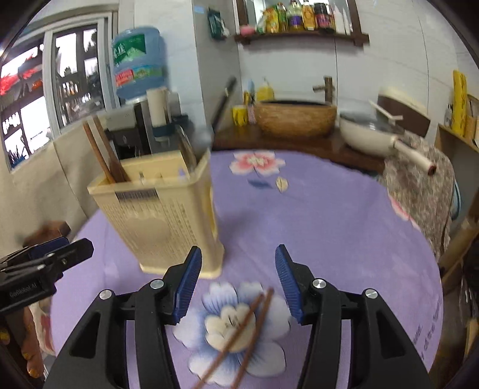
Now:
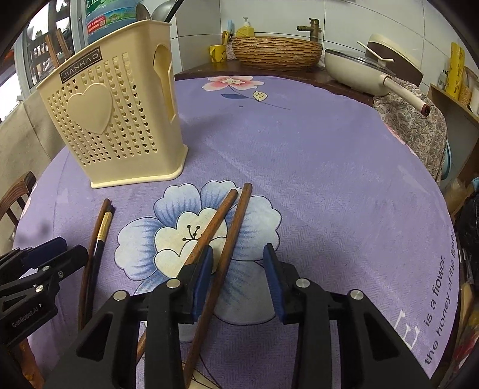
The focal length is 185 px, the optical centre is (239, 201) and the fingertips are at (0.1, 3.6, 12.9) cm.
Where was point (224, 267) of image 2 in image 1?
[253, 343]
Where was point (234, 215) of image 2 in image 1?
[261, 311]
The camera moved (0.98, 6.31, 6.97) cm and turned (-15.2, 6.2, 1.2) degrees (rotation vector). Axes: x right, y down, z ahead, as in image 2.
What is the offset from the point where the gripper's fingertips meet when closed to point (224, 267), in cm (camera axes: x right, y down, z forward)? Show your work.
Same point in image 1: (253, 343)
Lens distortion: too large to triangulate
Depth: about 12.1 cm
Right of the camera: about -1.0 cm
Down from the camera: about 4.5 cm
From the fingertips = (right, down, depth) - fingertips = (-1.0, 4.5, 12.1) - (0.1, 3.6, 12.9) = (-1.1, 0.9, -0.8) cm
Would closing now pinch that exact spot? yes
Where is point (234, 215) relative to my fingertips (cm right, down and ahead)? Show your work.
Same point in image 1: (261, 311)
Lens distortion: too large to triangulate
Depth: about 14.6 cm
Right of the camera = (x - centre x) * depth / focal length = (234 - 239) * 14.6 / 185 = -0.4 cm
Down from the camera = (y - centre y) * depth / focal length = (215 - 201) * 14.6 / 185 = 1.1 cm
From the fingertips = (right, down, depth) - fingertips = (-0.4, 1.1, 14.6) - (0.1, 3.6, 12.9) = (-0.5, -2.5, 1.7) cm
Would closing now pinch that exact spot? no
